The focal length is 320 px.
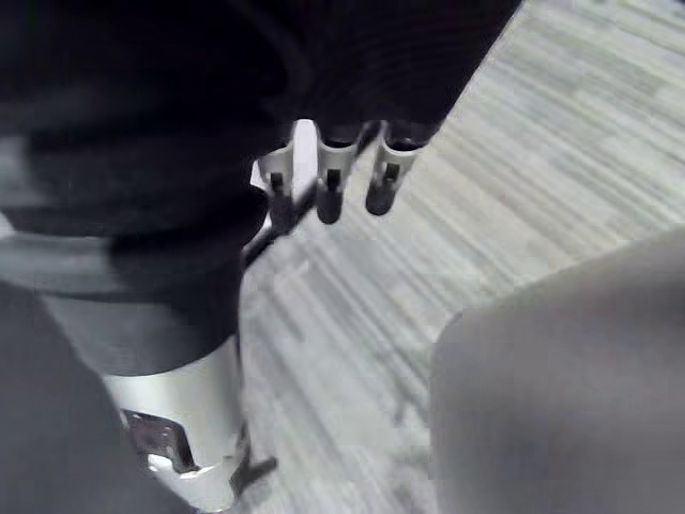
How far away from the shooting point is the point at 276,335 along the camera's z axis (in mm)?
723

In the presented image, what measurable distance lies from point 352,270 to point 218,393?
0.60m

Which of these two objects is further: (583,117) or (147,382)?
(583,117)

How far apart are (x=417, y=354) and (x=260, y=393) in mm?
364

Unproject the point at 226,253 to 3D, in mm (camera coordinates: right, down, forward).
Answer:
(-20, -3, 60)

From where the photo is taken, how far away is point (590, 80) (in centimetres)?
53.2

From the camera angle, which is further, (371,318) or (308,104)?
(371,318)

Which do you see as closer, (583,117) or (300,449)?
(583,117)

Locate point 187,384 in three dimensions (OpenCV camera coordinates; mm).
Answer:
(-32, 25, 69)

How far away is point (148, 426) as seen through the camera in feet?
0.23

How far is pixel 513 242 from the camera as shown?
0.54m

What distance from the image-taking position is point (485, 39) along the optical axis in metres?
0.06

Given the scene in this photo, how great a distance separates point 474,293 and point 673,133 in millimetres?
369

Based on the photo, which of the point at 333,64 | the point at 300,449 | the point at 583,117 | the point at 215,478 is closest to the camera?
the point at 333,64

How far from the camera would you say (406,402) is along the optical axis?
1.854 ft

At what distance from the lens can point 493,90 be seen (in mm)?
607

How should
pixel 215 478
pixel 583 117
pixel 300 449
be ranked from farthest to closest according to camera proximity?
pixel 300 449, pixel 583 117, pixel 215 478

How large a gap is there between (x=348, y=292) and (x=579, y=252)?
1.291 ft

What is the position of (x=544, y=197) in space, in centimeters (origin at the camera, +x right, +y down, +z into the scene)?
(34.5, -11.6, 53.2)

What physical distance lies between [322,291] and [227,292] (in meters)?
0.62

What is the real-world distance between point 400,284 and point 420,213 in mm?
143

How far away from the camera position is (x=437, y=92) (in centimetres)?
7.3

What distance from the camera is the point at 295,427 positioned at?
25.77 inches
